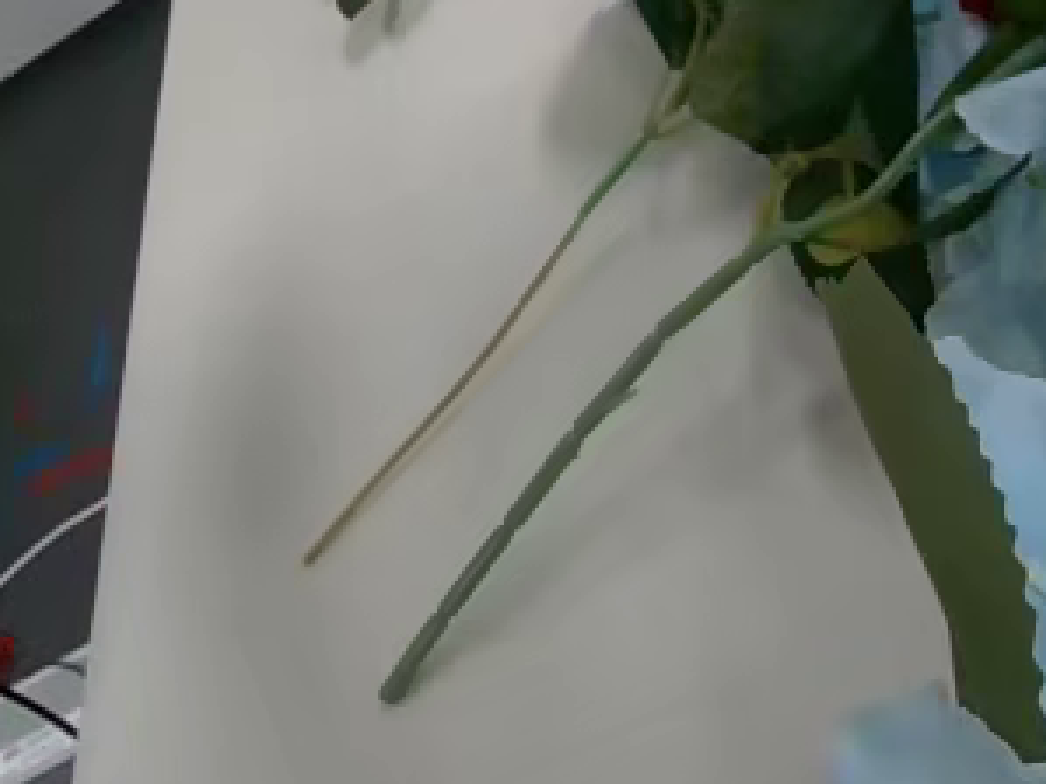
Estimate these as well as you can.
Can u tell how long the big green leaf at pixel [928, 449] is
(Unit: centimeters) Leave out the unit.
6.8
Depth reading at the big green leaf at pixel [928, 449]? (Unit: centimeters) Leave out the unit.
17.7
